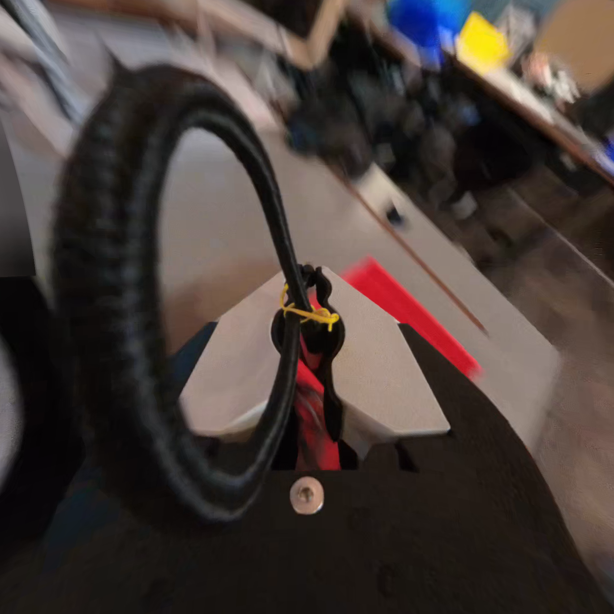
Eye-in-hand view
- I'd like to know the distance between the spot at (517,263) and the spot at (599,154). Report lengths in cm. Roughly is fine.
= 120
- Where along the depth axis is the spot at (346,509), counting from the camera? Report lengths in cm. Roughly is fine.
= 5
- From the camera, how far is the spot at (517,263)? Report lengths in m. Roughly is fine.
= 2.41
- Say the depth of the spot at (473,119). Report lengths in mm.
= 1761
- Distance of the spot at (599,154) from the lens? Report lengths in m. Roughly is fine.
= 1.33
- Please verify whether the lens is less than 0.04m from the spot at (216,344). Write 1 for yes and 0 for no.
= 0
